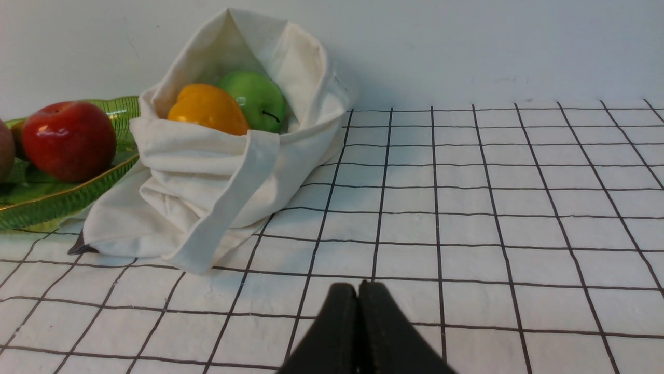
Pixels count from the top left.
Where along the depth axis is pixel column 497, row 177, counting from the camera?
426 millimeters

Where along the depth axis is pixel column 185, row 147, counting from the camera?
353 millimeters

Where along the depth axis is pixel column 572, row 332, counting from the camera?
282 millimeters

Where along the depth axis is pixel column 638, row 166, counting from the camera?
430 millimeters

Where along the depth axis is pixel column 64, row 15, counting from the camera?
528 millimeters

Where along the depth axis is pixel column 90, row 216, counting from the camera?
351 millimeters

